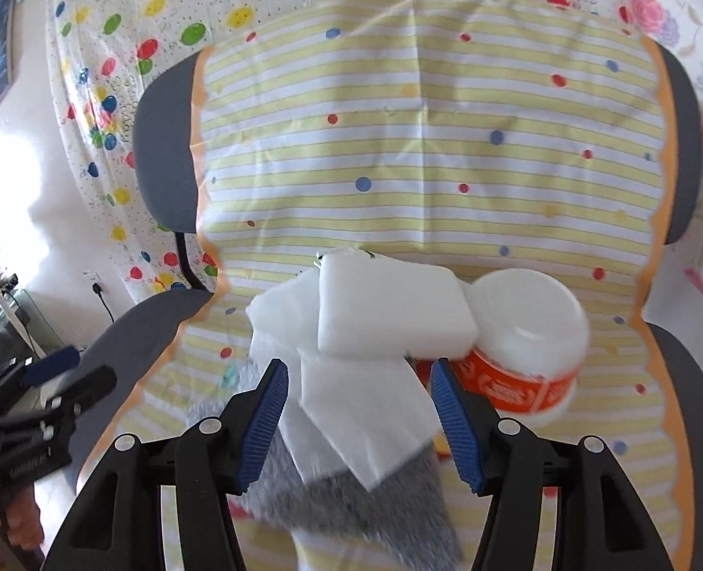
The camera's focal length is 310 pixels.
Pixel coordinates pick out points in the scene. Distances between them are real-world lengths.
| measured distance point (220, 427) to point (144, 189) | 473 mm |
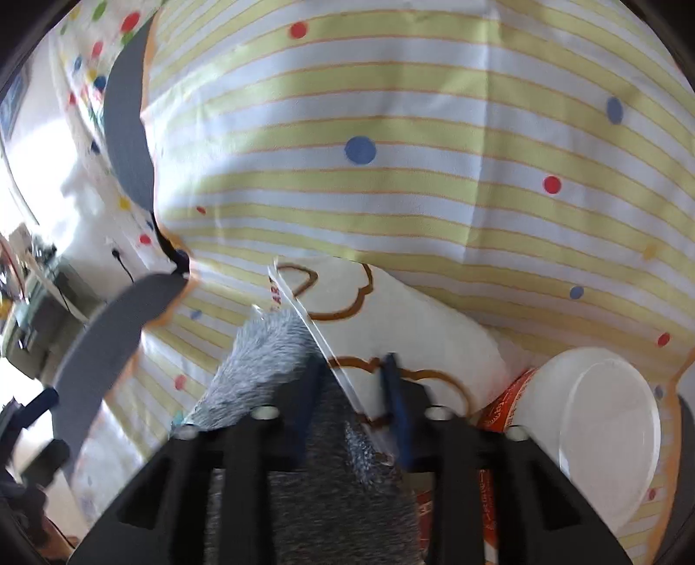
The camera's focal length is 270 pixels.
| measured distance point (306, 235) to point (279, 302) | 86 mm |
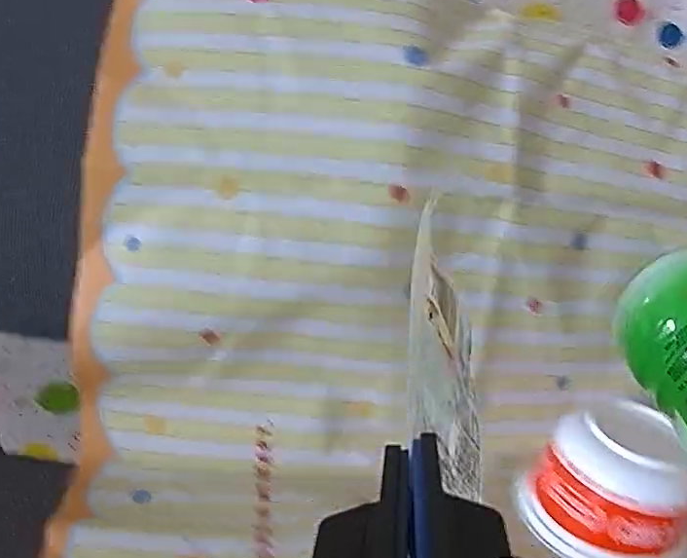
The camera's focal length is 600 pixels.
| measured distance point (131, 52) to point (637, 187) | 381 mm |
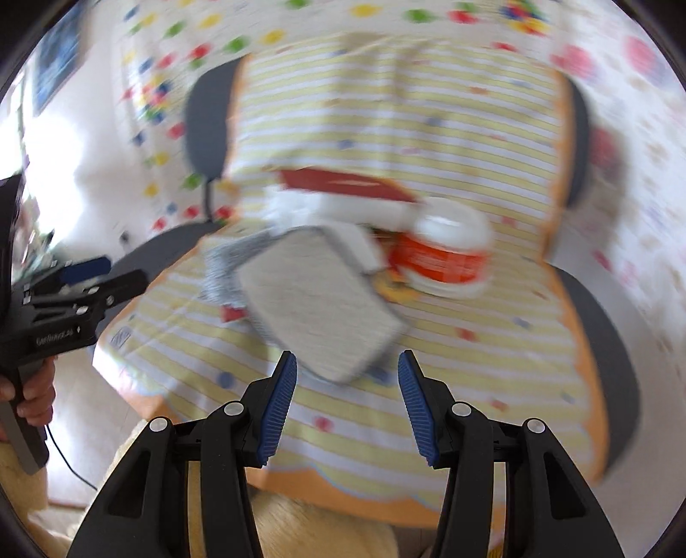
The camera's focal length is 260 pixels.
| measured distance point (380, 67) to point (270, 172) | 251 mm |
